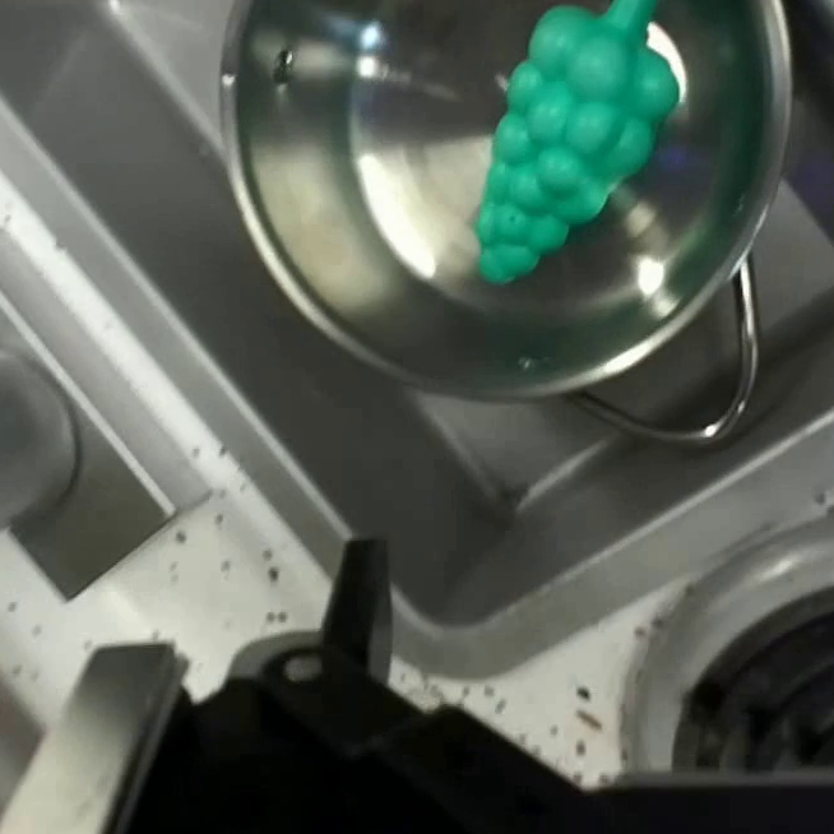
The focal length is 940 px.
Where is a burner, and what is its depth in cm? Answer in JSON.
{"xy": [810, 699], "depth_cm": 20.9}
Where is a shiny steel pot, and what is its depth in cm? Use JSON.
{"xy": [362, 78], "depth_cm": 24.1}
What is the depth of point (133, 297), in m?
0.249
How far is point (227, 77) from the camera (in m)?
0.223
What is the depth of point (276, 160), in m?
0.237
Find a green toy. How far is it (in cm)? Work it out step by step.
Pixel: (594, 91)
Endpoints: (509, 109), (634, 171)
Apparent size = √((634 - 509)² + (171 - 109)²) = 140 px
Actual size ≈ 3.5 cm
Depth = focal length · actual size / apparent size = 940 · 3.5 / 140 = 23.5 cm
